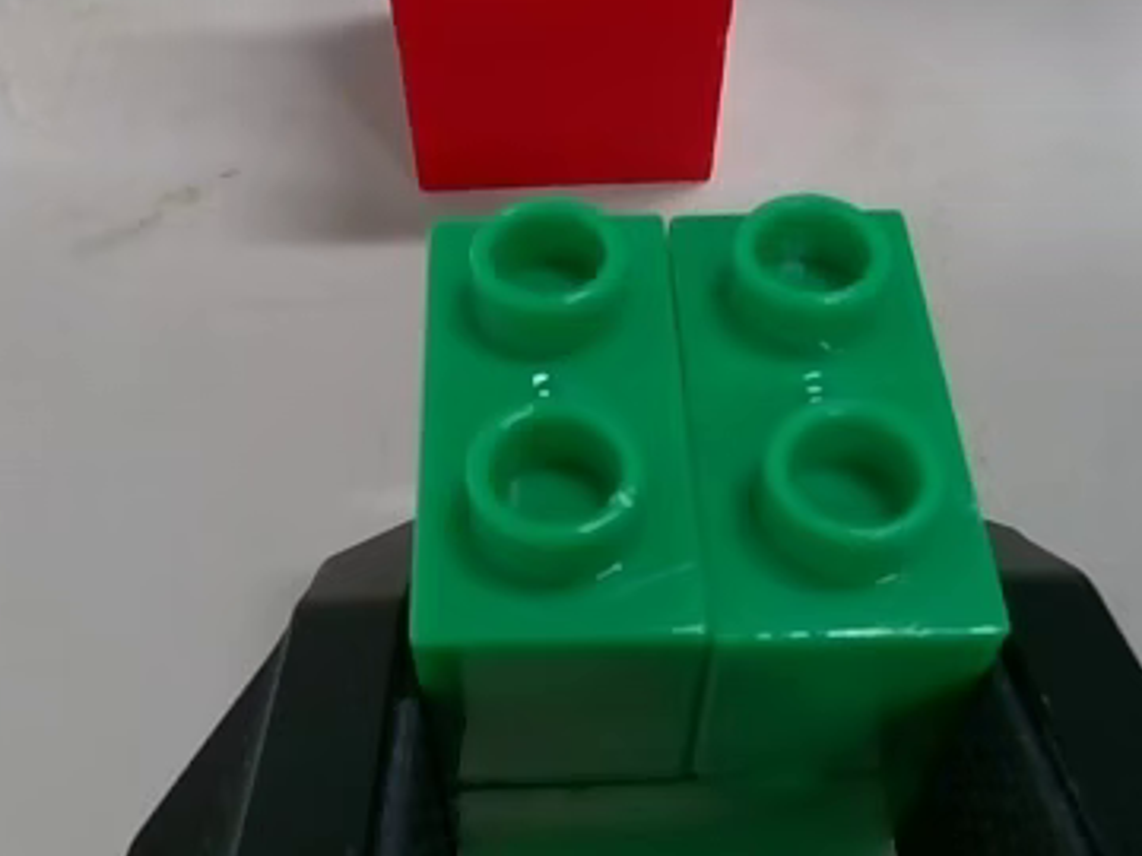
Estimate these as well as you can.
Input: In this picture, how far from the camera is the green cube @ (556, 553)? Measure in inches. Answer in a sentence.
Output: The camera is separated from the green cube @ (556, 553) by 3 in.
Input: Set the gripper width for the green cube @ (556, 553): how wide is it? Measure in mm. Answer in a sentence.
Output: From the image, the width of the green cube @ (556, 553) is estimated at 16 mm.
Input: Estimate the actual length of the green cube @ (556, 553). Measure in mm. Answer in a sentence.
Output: End to end, the green cube @ (556, 553) spans about 39 mm.
